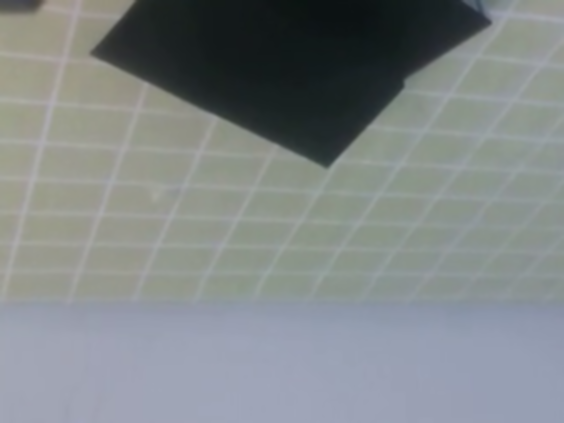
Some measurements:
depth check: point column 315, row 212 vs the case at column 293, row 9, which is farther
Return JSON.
{"answer": "point column 315, row 212"}
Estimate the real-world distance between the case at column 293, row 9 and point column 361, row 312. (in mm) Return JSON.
{"answer_mm": 461}
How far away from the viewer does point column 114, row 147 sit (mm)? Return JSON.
{"answer_mm": 649}
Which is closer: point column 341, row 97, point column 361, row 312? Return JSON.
{"answer": "point column 341, row 97"}
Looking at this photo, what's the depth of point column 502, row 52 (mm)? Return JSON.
{"answer_mm": 617}
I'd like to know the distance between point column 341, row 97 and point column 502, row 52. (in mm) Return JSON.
{"answer_mm": 124}
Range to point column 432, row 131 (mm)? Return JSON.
{"answer_mm": 680}
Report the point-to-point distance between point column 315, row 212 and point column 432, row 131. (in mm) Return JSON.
{"answer_mm": 118}
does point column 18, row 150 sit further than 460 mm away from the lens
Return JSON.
{"answer": true}
